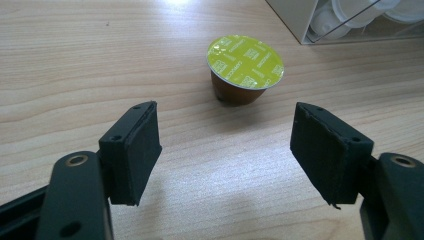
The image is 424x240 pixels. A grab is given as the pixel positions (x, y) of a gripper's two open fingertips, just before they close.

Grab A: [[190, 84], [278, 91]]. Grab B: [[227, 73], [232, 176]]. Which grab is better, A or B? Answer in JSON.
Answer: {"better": "A", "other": "finger_hits_object"}

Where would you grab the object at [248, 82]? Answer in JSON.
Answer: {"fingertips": [[190, 72], [283, 103]]}

